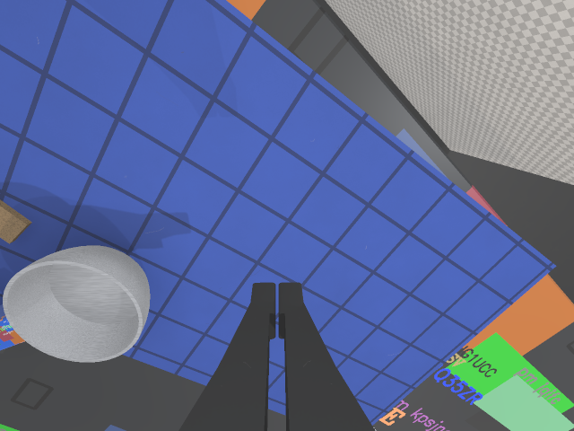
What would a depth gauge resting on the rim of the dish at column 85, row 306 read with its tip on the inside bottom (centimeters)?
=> 2.9 centimeters.
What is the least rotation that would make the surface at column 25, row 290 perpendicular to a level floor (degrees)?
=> 9°.
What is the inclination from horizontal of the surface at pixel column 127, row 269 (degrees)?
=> 78°.
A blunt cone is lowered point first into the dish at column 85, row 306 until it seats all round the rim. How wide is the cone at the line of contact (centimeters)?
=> 8.1 centimeters.
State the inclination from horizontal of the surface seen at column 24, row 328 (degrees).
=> 87°.
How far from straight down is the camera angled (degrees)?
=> 23°.
